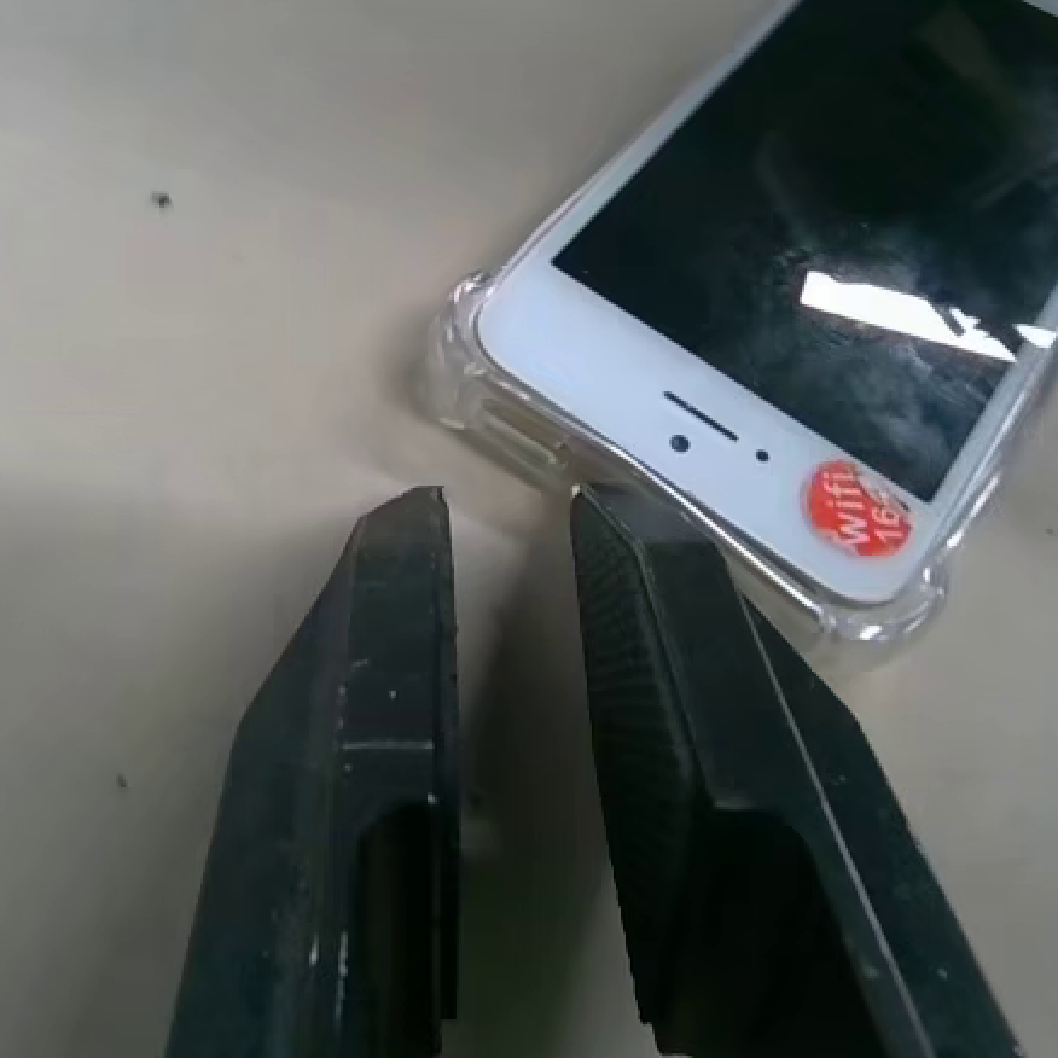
(1) Hey, how wide's the round red sticker @ [851, 513]?
Solution: 1 cm
(2) Depth to the round red sticker @ [851, 513], please.
(A) 5 cm
(B) 3 cm
(C) 10 cm
(D) 20 cm
Solution: (C) 10 cm
(3) Say how far the white smartphone @ [807, 295] is from the round red sticker @ [851, 513].
Solution: 3 cm
(4) what depth is the white smartphone @ [807, 295] at
(A) 11 cm
(B) 22 cm
Solution: (A) 11 cm
